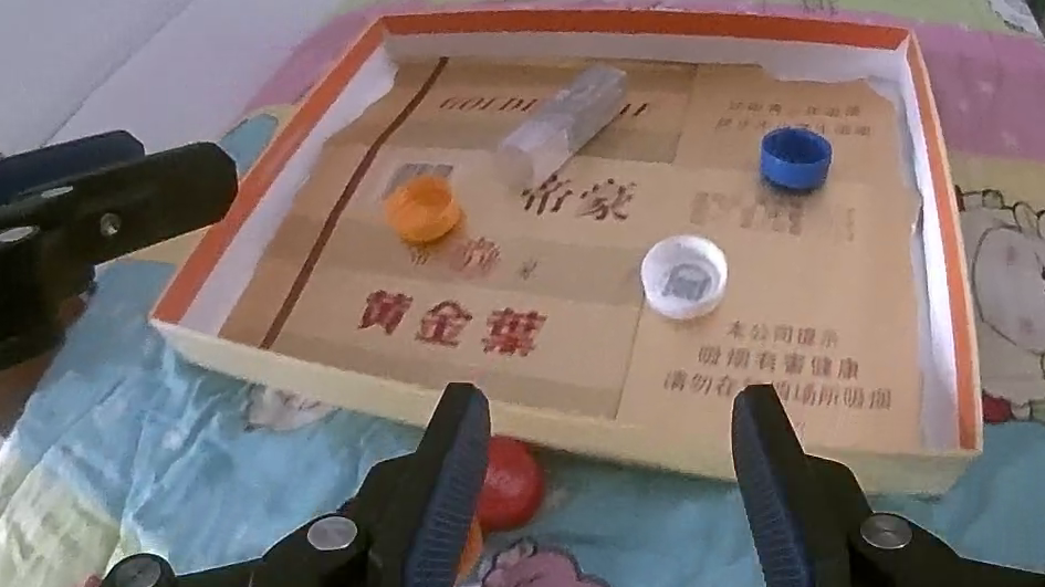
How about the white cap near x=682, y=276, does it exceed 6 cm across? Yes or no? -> no
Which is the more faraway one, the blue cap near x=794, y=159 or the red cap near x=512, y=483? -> blue cap
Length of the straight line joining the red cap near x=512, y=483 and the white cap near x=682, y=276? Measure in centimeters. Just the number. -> 9.6
